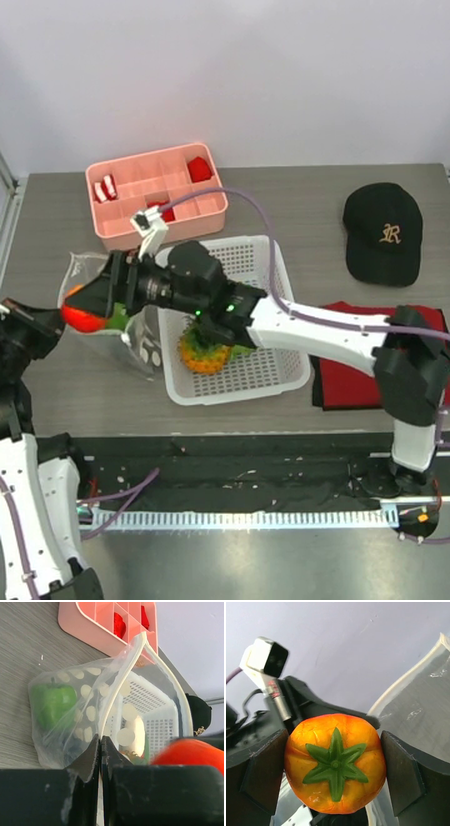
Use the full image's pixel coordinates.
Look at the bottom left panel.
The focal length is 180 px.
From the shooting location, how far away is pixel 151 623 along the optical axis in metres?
0.588

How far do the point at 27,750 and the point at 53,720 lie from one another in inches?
3.05

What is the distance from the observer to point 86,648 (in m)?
0.464

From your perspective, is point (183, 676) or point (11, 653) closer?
point (11, 653)

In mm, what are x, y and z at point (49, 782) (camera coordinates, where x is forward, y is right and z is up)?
(32, -11, -12)

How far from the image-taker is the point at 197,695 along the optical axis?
1.050 meters

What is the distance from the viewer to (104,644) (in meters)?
0.458

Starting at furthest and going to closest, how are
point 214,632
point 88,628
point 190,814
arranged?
point 214,632, point 88,628, point 190,814

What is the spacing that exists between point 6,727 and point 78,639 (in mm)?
270

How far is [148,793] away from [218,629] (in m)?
0.793

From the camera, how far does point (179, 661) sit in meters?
0.840

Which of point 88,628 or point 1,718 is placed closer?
point 1,718

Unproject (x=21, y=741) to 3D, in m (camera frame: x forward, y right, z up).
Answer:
(0.315, -0.159, -0.047)

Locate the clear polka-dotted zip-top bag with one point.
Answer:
(74, 719)

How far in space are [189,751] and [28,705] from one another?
30.0 cm

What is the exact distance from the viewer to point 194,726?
2.412 feet

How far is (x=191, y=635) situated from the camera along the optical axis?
701 mm

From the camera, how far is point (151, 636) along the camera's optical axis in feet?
1.884
